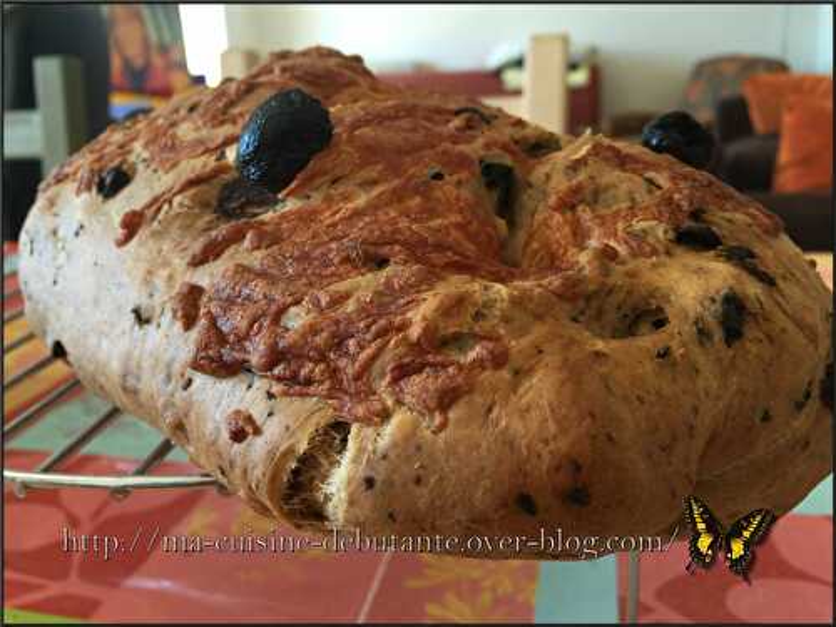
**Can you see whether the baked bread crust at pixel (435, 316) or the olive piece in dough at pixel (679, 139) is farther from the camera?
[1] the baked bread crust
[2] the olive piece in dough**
2

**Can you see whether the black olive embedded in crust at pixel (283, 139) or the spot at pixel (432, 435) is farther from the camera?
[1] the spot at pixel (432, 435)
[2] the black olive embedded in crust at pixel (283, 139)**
2

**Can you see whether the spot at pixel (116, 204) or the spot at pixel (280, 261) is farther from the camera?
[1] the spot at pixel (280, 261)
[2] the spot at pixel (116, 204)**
2

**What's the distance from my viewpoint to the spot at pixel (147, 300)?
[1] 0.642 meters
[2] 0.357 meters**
2

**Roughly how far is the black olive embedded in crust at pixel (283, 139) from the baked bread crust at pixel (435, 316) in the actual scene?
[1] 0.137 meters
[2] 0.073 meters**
2

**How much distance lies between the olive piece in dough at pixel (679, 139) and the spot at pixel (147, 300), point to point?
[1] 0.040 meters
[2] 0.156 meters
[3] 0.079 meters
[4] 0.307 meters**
2

